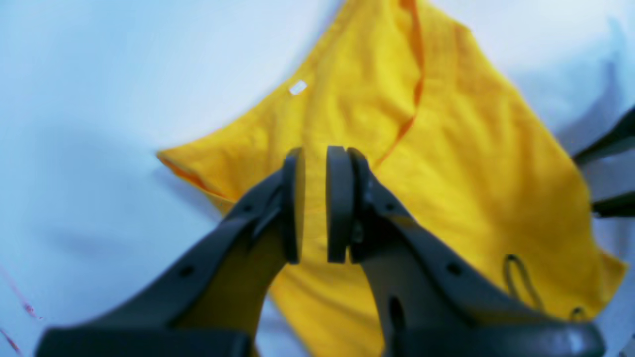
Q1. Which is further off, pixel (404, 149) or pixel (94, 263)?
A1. pixel (94, 263)

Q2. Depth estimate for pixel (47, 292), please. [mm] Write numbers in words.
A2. two hundred forty-eight millimetres

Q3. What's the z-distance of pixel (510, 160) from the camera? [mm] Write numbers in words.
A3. one hundred eighty-four millimetres

